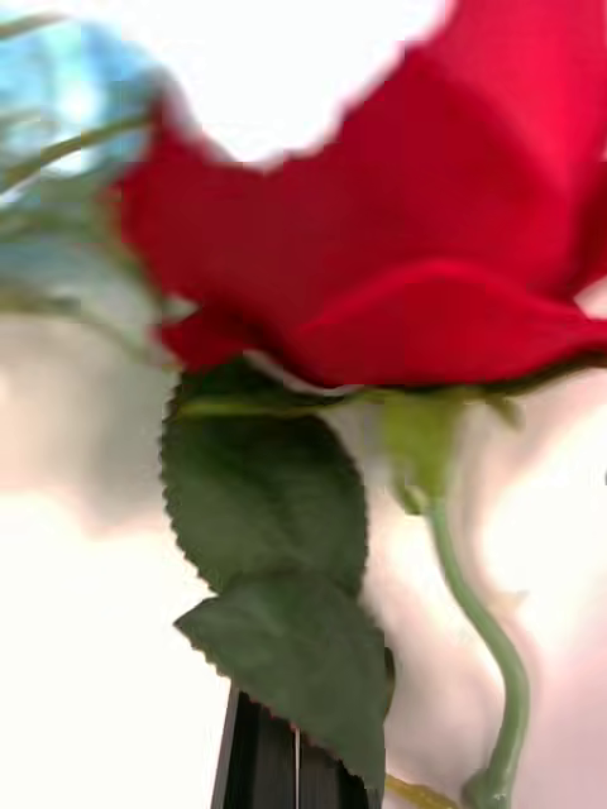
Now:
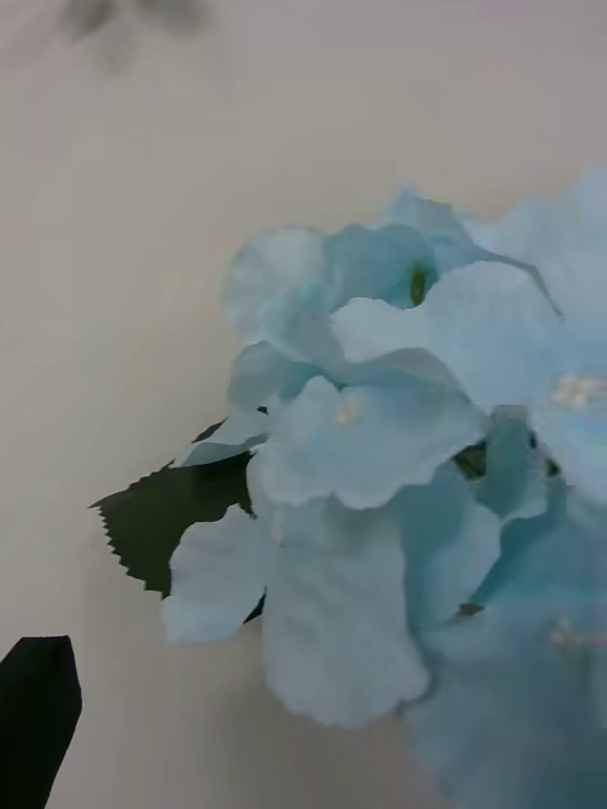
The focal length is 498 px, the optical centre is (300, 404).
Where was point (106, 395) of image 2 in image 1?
out of view
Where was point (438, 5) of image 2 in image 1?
out of view
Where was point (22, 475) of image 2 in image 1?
out of view
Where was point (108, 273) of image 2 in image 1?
out of view
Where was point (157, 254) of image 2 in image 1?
out of view
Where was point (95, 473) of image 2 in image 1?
out of view
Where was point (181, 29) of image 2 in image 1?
out of view
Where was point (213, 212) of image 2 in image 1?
out of view
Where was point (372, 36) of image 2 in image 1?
out of view
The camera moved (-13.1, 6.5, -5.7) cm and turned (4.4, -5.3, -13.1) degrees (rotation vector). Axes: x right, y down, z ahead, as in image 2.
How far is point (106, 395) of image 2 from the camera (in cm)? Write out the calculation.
Match in image 1: out of view, so can't triangulate
Estimated depth ≈ 19.0 cm
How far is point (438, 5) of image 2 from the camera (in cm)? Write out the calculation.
Match in image 1: out of view, so can't triangulate
Estimated depth ≈ 22.8 cm
